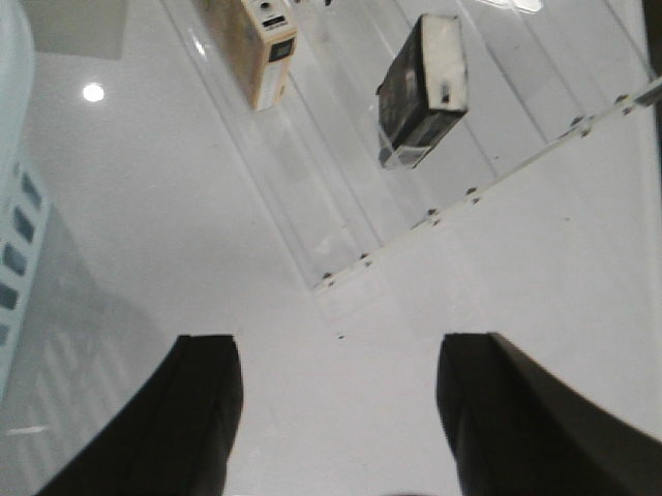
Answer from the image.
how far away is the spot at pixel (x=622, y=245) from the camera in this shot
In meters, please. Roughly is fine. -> 0.44 m
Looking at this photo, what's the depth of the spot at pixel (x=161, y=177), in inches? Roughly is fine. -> 14 in
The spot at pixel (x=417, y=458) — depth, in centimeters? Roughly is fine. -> 35 cm
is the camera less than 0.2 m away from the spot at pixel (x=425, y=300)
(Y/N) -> N
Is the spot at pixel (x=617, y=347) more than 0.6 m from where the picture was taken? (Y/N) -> N
